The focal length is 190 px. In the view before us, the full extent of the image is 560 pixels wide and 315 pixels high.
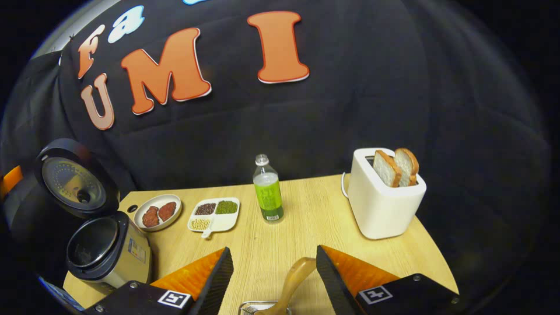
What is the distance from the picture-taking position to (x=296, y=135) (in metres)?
0.649

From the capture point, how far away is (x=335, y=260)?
4.48 inches

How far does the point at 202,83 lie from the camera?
1.814 ft

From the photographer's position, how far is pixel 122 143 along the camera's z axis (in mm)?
656

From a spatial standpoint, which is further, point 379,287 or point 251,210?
point 251,210

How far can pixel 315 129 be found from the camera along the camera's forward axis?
63.9cm

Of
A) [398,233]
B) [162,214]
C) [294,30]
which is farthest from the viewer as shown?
[162,214]

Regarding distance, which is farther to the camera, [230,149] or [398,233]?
[230,149]

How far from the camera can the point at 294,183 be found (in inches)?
26.02

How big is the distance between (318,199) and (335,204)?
0.056 m

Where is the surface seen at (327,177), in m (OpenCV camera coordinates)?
(0.175, 0.082, 0.667)

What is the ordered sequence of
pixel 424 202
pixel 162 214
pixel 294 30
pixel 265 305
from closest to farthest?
pixel 265 305, pixel 294 30, pixel 162 214, pixel 424 202

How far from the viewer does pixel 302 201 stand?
563mm

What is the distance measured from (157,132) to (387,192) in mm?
795

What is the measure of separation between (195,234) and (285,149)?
0.447 metres

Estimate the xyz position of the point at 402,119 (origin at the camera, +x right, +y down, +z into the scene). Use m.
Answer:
(0.481, -0.176, 0.608)

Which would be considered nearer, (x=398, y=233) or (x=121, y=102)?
(x=398, y=233)

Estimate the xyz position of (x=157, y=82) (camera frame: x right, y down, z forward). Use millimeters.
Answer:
(-451, -328, 535)

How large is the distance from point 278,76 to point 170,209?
2.106 feet

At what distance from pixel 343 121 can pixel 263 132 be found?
28.5 cm

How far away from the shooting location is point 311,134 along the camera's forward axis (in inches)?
25.51

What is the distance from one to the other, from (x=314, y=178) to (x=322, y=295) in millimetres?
464

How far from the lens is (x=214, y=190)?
68.2cm
